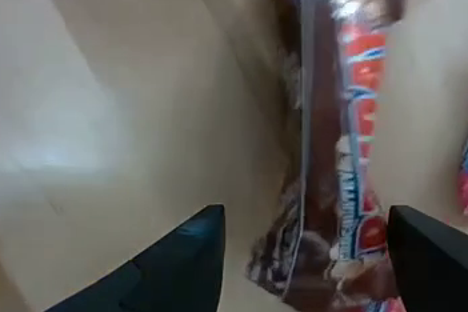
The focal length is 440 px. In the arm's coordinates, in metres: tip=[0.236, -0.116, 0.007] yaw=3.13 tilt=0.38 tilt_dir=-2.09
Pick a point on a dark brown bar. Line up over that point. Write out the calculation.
Dark brown bar: at (328, 171)
Going straight down, the gripper lands at: (318, 230)
Gap right in the picture ≈ -0.001 m
Gap up in the picture ≈ 0.016 m
Picture right, in the arm's axes = (cos(yaw), sin(yaw)) = (cos(3.13), sin(3.13)) = (-1.000, 0.012)
Picture up, in the arm's axes = (-sin(yaw), cos(yaw)) = (-0.012, -1.000)
Move = gap right × picture right + gap up × picture up = -0.001 × (-1.000, 0.012) + 0.016 × (-0.012, -1.000) = (0.001, -0.016) m
Target = tip + move = (0.236, -0.116) + (0.001, -0.016) = (0.237, -0.132) m
Distance to move = √(0.001² + (-0.016)²) = 0.016 m
Already lined up (within 0.02 m)? 0.016 < 0.02, so yes
